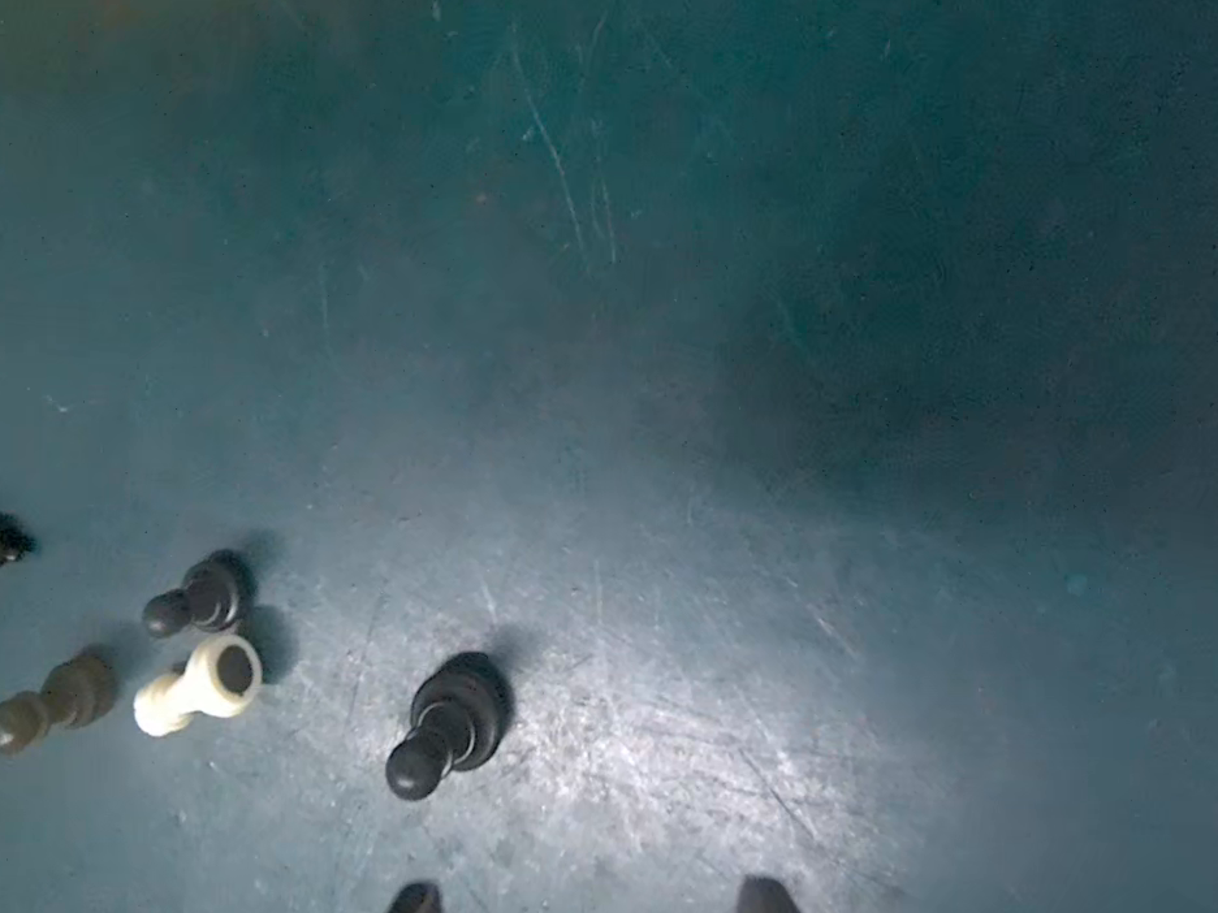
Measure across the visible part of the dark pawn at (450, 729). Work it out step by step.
True size ≈ 2.0 cm
Opposite edges: (410, 711), (495, 750)
Size in pixels = √((495 − 410)² + (750 − 711)²) = 94 px
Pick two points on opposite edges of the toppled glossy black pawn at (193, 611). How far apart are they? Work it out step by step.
True size ≈ 2.3 cm
Opposite edges: (163, 636), (247, 570)
Size in pixels = √((247 − 163)² + (636 − 570)²) = 107 px
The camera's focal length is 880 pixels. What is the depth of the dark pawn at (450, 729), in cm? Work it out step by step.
Distance from the camera = focal length × true size / size in pixels = 880 × 2.0 / 94 = 18.7 cm
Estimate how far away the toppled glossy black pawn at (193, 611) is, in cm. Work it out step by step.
Distance from the camera = focal length × true size / size in pixels = 880 × 2.3 / 107 = 18.9 cm
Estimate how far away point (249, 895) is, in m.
0.221
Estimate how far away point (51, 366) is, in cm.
22.2
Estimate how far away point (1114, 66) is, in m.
0.162
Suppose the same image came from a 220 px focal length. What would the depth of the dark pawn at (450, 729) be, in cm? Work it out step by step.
Distance from the camera = focal length × true size / size in pixels = 220 × 2.0 / 94 = 4.7 cm
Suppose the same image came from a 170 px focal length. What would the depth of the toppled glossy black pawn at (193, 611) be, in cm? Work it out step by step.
Distance from the camera = focal length × true size / size in pixels = 170 × 2.3 / 107 = 3.7 cm
